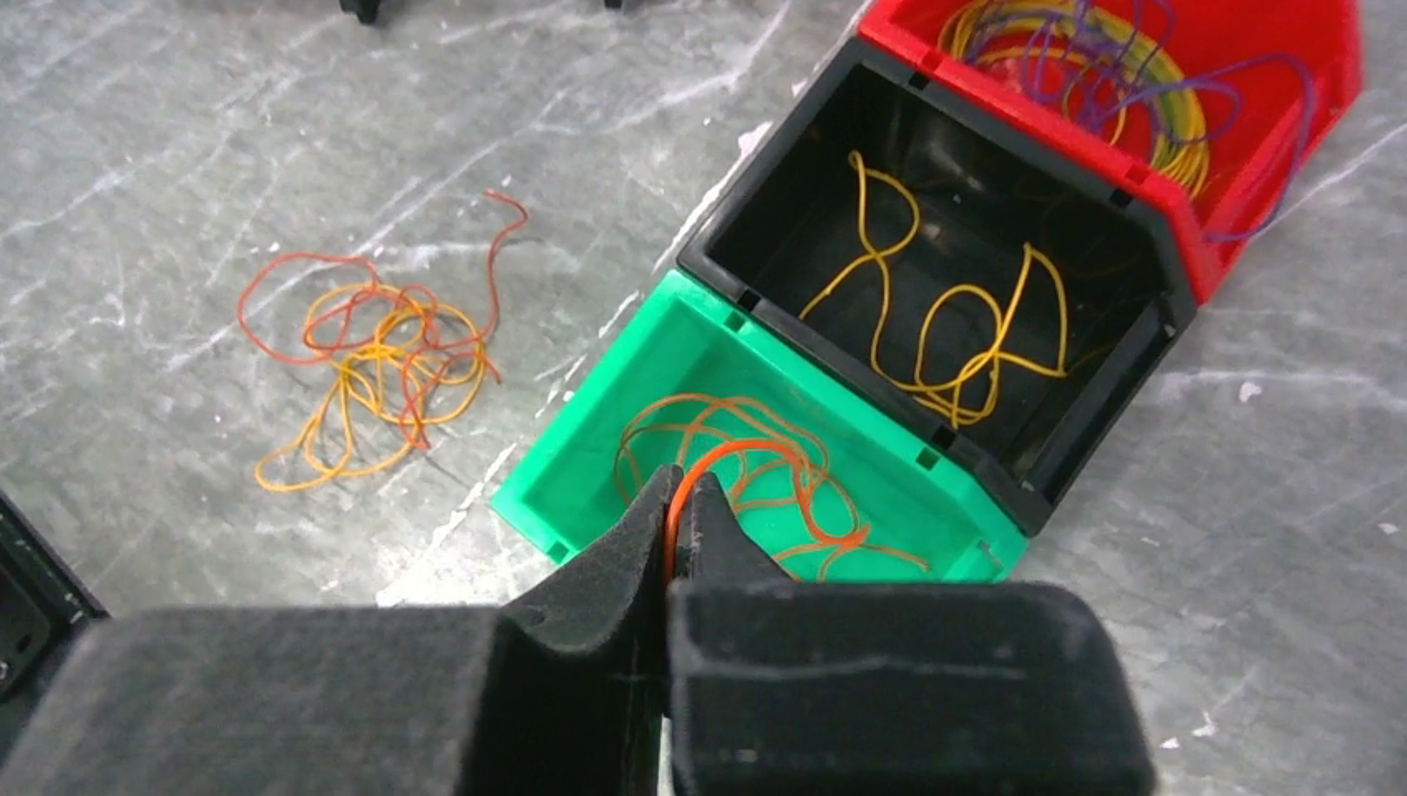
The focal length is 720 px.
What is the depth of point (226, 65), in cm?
43.8
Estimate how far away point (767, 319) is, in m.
0.276
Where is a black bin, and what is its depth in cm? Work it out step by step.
Pixel: (1004, 194)
Endpoints: (777, 131), (1127, 400)
Size in the image = sqrt((1127 - 777)**2 + (400 - 131)**2) = 441 px
True size ~ 18.1 cm
Depth = focal length * true size / size in the image = 720 * 18.1 / 441 = 29.6 cm
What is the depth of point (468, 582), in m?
0.362
